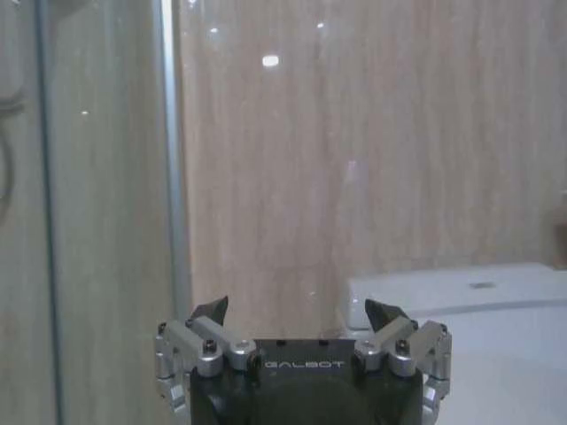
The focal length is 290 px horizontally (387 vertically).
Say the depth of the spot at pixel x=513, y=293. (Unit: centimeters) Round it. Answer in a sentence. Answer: In camera coordinates, the spot at pixel x=513, y=293 has a depth of 46 centimeters.
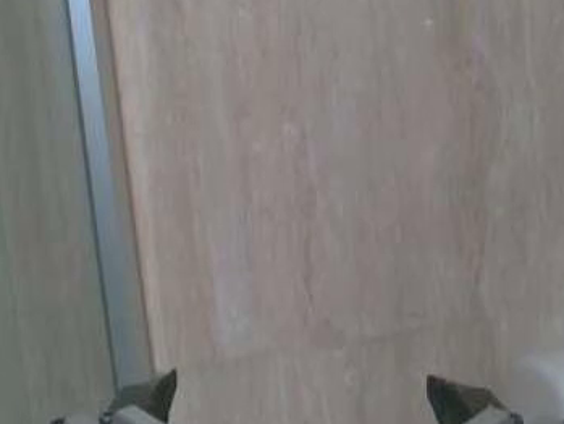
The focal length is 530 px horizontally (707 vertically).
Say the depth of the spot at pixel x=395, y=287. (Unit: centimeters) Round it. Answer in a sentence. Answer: In camera coordinates, the spot at pixel x=395, y=287 has a depth of 55 centimeters.
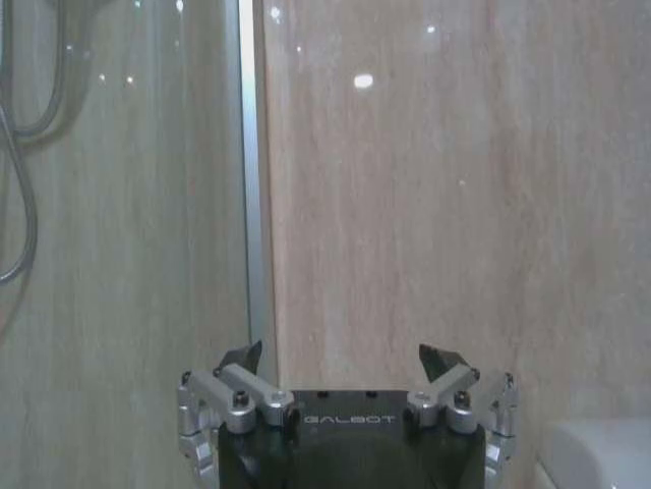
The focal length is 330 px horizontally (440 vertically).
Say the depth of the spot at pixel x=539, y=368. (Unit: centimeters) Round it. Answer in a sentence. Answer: In camera coordinates, the spot at pixel x=539, y=368 has a depth of 43 centimeters.
